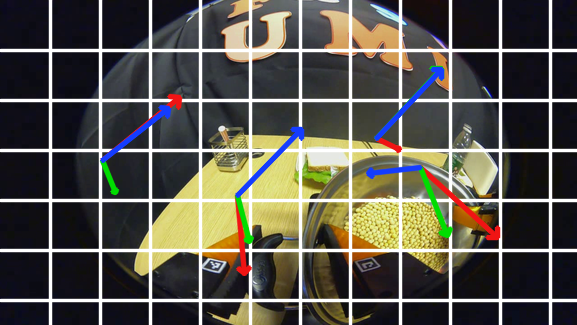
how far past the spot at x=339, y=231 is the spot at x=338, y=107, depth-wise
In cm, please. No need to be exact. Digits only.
35

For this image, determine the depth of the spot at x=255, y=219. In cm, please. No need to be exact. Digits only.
29

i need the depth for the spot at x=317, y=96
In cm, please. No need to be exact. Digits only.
46

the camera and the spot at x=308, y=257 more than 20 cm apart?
No

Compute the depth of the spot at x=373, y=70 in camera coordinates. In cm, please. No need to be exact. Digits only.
33

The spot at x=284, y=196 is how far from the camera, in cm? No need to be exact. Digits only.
35

